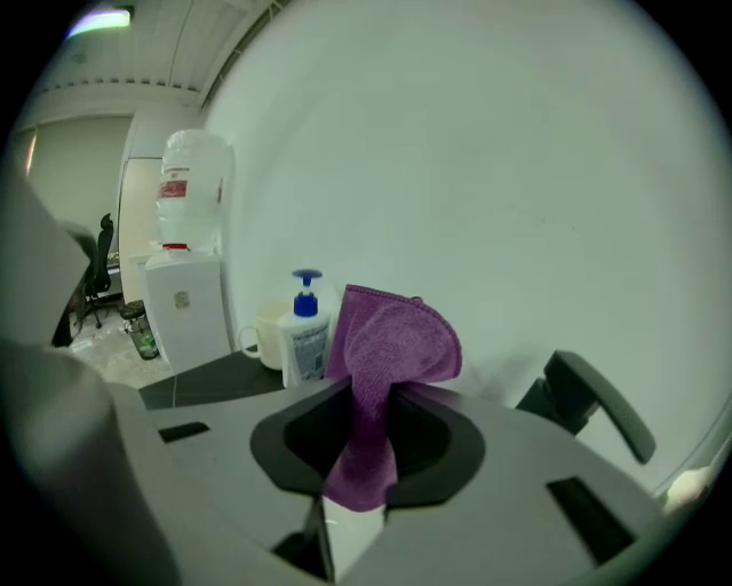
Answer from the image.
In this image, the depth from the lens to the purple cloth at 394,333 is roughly 3.7 inches.
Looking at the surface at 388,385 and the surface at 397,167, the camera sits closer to the surface at 388,385.
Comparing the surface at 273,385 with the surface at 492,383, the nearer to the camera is the surface at 492,383.
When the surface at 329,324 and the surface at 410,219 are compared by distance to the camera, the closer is the surface at 410,219.
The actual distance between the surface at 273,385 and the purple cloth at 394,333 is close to 9.2 inches.
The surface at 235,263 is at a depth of 18.8 inches.
